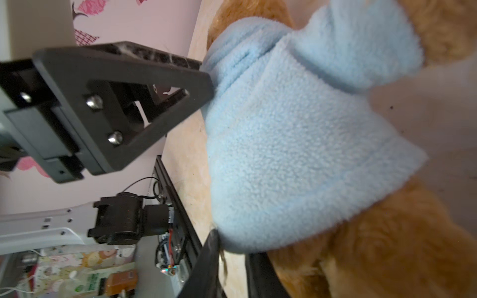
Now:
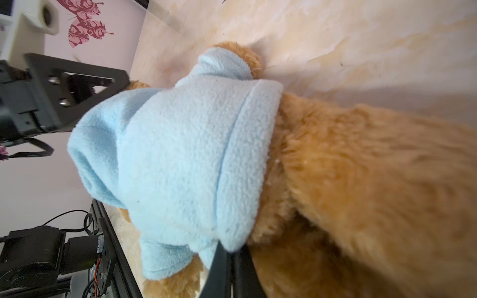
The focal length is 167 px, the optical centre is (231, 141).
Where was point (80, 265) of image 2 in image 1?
[155, 231]
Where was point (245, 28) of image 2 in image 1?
out of view
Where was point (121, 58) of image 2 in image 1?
[182, 17]
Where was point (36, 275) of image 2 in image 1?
[125, 238]
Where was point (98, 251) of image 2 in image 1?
[170, 222]
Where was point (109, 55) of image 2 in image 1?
[172, 13]
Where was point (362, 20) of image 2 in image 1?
out of view
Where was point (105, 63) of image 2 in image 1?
[167, 23]
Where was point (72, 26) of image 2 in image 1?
out of view
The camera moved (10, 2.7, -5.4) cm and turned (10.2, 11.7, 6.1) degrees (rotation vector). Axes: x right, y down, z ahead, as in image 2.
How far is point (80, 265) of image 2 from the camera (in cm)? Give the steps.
In image 1: (155, 231)
Lens distortion: small, but non-square pixels can throw off triangulation
Estimated depth ≈ 34.0 cm
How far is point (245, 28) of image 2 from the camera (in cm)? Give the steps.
In image 1: out of view, so can't triangulate
Estimated depth ≈ 19.3 cm
